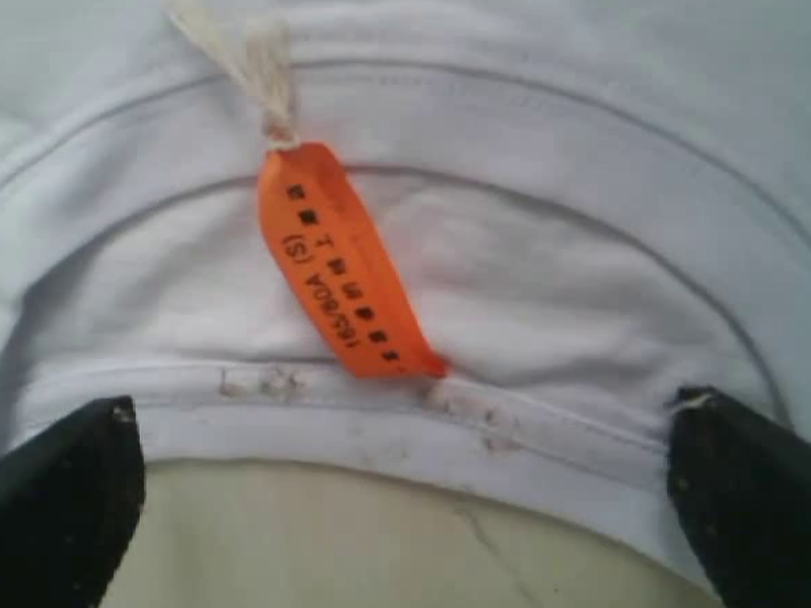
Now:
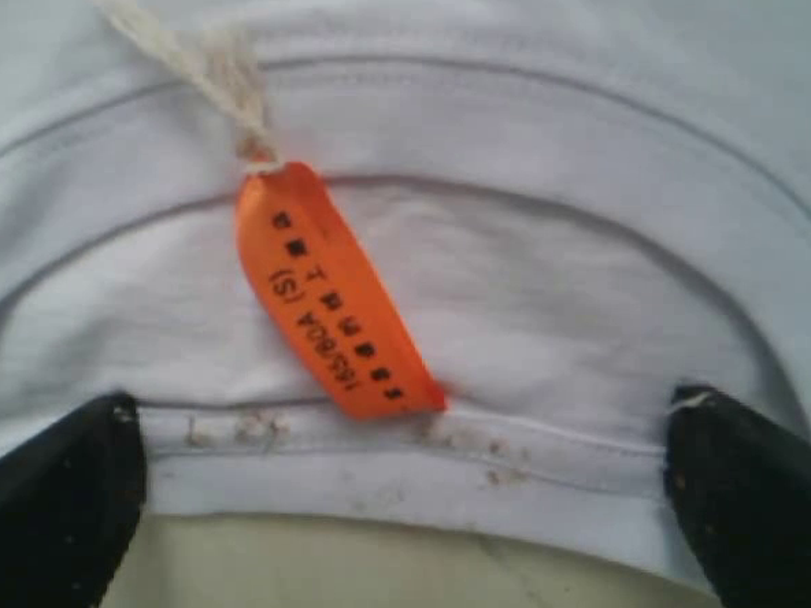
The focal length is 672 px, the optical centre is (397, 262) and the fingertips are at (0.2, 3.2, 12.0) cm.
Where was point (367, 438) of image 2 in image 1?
[374, 398]
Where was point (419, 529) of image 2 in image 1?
[420, 486]
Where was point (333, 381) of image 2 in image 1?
[336, 338]
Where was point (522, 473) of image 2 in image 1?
[515, 443]
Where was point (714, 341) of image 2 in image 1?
[708, 347]
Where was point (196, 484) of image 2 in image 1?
[226, 429]
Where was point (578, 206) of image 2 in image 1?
[576, 207]
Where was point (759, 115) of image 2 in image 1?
[752, 140]
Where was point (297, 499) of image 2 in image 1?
[311, 448]
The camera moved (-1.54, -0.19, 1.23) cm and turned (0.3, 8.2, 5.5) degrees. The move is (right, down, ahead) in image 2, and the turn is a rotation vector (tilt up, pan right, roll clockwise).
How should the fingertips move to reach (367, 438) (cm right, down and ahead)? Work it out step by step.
In image 1: (374, 398)
Lens distortion: small
Corrected for the turn = (374, 398) rotated by (-0.3, -8.2, -5.5) degrees = (290, 410)
Parallax in x = 290 - 367 = -77 px
Pixels from centre = 290 - 397 = -107 px
Depth = (focal length · move right - pixels from centre · move ahead) / parallax = (672 · (-1.54) - (-107) · 1.23) / (-77) = (-1034.88 - (-131.61)) / (-77) = -903.27 / (-77) = 11.7 cm
Right of the camera = (x - centre x) · depth / focal length = (367 - 397) · 11.7 / 672 = -0.5 cm
Down from the camera = (y - centre y) · depth / focal length = (438 - 262) · 11.7 / 672 = 3.1 cm
From the fingertips = (right, down, depth) - fingertips = (-0.5, 3.1, 11.7) - (0.2, 3.2, 12.0) = (-0.7, -0.1, -0.3) cm
Would closing now pinch that exact spot? yes
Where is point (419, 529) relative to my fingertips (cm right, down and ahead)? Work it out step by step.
In image 1: (420, 486)
Lens distortion: small
Corrected for the turn = (420, 486) rotated by (-0.3, -8.2, -5.5) degrees = (345, 492)
Parallax in x = 345 - 419 = -74 px
Pixels from centre = 345 - 397 = -52 px
Depth = (focal length · move right - pixels from centre · move ahead) / parallax = (672 · (-1.54) - (-52) · 1.23) / (-74) = (-1034.88 - (-63.96)) / (-74) = -970.92 / (-74) = 13.1 cm
Right of the camera = (x - centre x) · depth / focal length = (419 - 397) · 13.1 / 672 = 0.4 cm
Down from the camera = (y - centre y) · depth / focal length = (529 - 262) · 13.1 / 672 = 5.2 cm
From the fingertips = (right, down, depth) - fingertips = (0.4, 5.2, 13.1) - (0.2, 3.2, 12.0) = (0.2, 2.0, 1.1) cm
Would closing now pinch that exact spot? no
